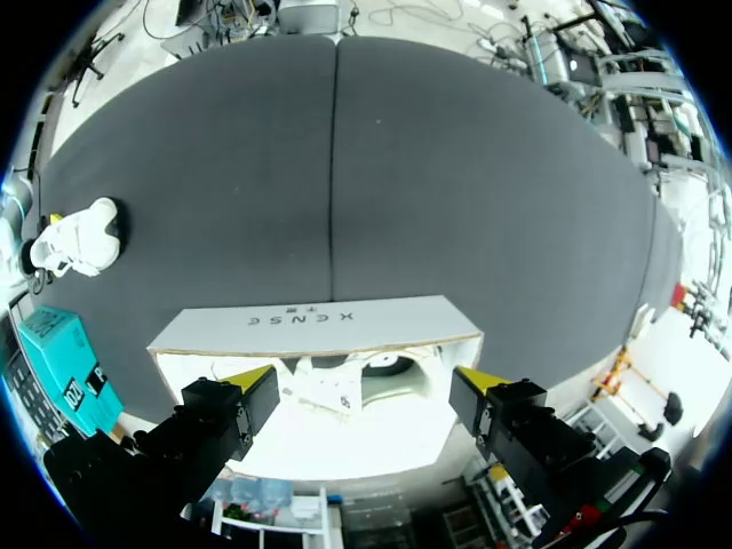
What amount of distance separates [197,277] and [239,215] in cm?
10.4

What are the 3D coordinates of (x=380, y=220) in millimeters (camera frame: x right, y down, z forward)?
(16, -71, 276)

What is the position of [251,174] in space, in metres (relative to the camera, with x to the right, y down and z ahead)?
(-0.132, -0.122, 0.235)

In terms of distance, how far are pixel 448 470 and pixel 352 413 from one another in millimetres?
2924

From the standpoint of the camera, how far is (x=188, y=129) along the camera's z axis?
0.195 meters

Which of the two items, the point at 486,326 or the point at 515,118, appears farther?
the point at 486,326

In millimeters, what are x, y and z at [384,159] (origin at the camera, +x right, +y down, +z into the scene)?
(21, -139, 252)

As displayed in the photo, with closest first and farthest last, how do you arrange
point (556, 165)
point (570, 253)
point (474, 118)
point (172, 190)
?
point (172, 190)
point (474, 118)
point (556, 165)
point (570, 253)

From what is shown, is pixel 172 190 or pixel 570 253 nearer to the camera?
pixel 172 190

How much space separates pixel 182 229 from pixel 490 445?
1.158 feet

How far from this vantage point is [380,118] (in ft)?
0.768

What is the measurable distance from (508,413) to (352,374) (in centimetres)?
17.7

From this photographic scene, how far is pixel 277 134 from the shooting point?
0.224 meters

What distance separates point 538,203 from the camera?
0.976ft

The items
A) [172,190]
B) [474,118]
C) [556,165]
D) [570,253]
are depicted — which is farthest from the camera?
[570,253]

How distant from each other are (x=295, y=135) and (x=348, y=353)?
23.8 centimetres

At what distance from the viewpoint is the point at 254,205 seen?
0.812ft

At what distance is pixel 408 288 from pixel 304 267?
134 millimetres

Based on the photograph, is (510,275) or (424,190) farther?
(510,275)

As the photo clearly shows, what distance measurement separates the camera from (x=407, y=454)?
0.992 ft

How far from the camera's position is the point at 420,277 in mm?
308

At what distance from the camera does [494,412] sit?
0.066 meters

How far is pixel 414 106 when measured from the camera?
233mm
